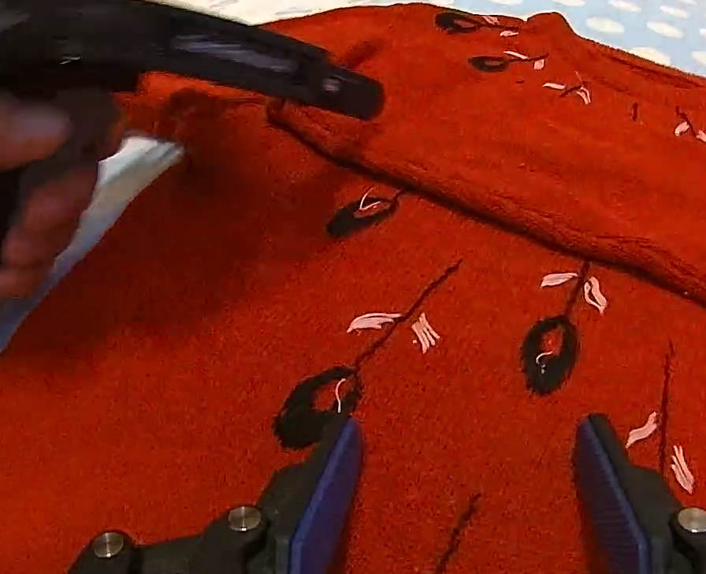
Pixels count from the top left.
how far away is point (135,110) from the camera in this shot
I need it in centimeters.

24.5 centimeters or so.

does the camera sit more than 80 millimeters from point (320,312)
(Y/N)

Y

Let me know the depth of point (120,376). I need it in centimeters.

Approximately 14.2 centimeters.

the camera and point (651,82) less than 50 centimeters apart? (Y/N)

Y

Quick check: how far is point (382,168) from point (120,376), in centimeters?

Around 12.7 centimeters, point to point.

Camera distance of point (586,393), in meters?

Its depth is about 0.124 meters.

